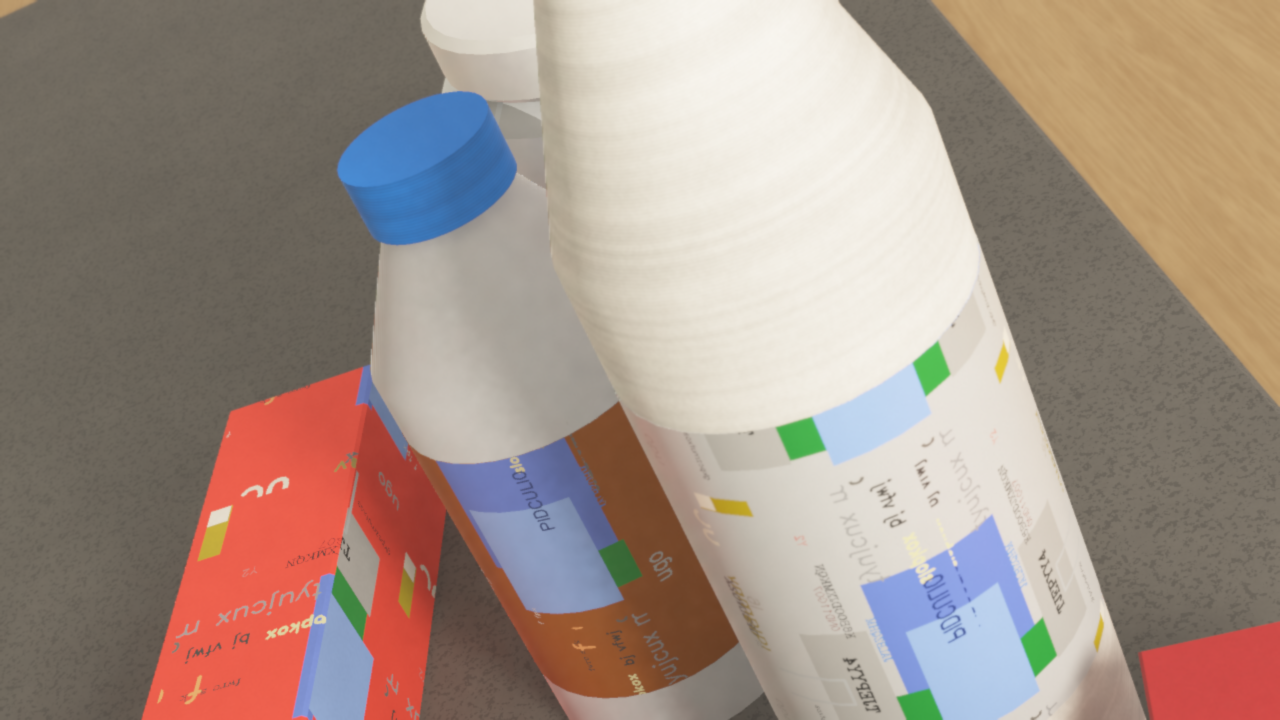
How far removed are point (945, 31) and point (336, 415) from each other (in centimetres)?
24.0

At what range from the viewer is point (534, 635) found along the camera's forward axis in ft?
1.32

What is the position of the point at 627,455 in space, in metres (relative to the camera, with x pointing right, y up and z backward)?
(-0.002, -0.018, -0.372)

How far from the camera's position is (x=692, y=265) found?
10.60 inches

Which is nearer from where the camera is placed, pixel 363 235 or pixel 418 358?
pixel 418 358

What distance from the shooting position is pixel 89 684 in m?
0.51

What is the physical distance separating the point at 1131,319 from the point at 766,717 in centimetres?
13.3

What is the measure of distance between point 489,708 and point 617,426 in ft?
0.33

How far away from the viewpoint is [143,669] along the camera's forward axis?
0.50m

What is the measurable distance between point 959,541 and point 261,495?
21.0cm

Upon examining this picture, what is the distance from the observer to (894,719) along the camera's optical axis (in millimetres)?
315

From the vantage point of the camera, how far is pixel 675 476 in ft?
0.99

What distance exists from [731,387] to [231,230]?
17.44 inches

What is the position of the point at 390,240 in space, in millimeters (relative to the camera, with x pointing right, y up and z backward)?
(-45, 22, -359)

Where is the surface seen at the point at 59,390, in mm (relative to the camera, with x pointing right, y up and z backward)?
(-188, -10, -644)

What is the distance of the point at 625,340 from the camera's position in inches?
11.13

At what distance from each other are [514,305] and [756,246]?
0.10 metres

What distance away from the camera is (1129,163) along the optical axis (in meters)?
1.69

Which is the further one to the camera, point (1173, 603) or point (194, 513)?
point (194, 513)

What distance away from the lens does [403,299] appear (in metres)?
0.36

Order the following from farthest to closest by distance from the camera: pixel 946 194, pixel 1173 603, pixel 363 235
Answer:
pixel 363 235, pixel 1173 603, pixel 946 194

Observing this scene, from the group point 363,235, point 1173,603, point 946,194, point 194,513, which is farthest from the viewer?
point 363,235
